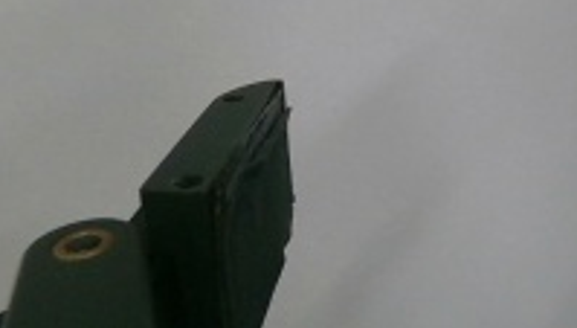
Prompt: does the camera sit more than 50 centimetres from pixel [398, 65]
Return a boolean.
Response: False

